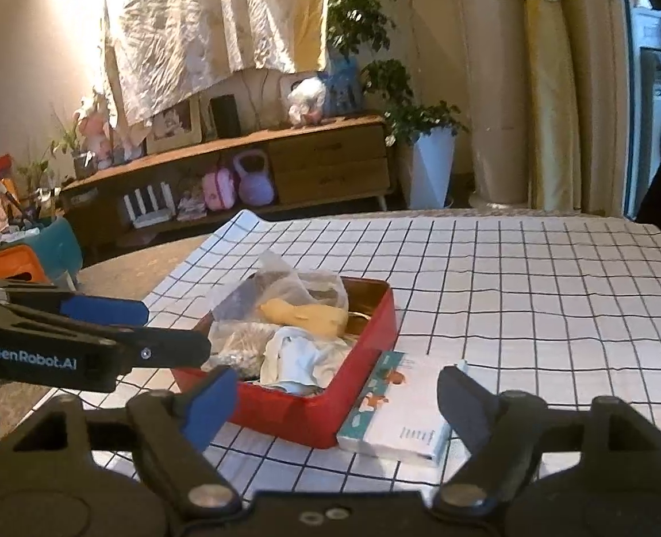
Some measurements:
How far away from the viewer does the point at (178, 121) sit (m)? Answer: 1.881
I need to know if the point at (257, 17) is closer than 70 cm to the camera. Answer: no
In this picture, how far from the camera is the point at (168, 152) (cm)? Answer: 188.7
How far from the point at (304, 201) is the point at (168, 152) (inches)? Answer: 28.1
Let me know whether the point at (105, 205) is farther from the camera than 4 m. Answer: no
